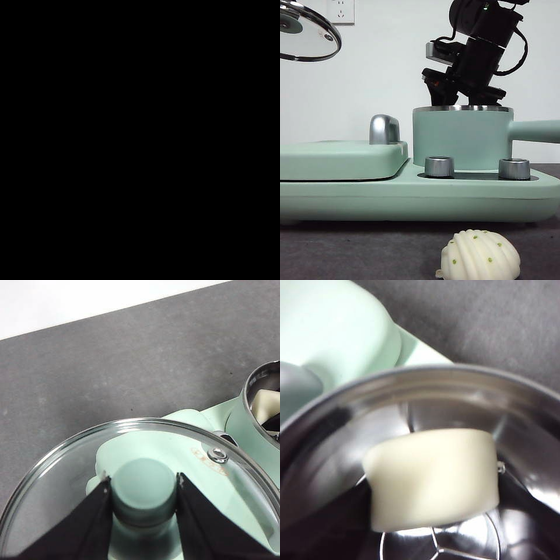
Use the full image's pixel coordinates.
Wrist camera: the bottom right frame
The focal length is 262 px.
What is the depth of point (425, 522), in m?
0.093
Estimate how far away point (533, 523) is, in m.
0.081
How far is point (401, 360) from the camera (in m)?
0.176
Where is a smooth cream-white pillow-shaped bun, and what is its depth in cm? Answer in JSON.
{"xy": [433, 477], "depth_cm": 9.6}
